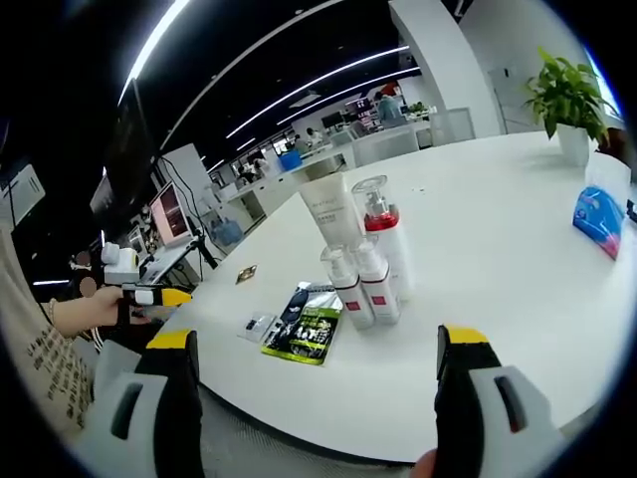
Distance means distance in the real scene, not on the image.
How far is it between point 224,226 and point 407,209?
3.449 metres

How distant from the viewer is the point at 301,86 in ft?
12.632

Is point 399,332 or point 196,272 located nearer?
point 399,332

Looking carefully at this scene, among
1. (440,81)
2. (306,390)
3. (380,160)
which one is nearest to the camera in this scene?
(306,390)

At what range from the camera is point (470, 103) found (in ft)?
5.081

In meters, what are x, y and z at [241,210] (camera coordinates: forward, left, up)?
(3.783, 1.432, 0.523)

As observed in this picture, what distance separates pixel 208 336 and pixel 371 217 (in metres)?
0.402

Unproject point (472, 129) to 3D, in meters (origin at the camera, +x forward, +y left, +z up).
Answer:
(1.217, -1.307, 0.909)

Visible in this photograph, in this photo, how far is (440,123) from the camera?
4.417 ft

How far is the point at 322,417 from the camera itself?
161 millimetres

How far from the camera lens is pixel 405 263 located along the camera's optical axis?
0.227 meters

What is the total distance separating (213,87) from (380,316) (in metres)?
3.880

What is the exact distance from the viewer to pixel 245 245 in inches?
30.99

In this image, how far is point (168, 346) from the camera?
0.070 meters

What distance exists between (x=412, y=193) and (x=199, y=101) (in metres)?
3.891

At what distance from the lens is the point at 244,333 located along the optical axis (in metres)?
0.339

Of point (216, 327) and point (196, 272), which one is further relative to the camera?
point (196, 272)
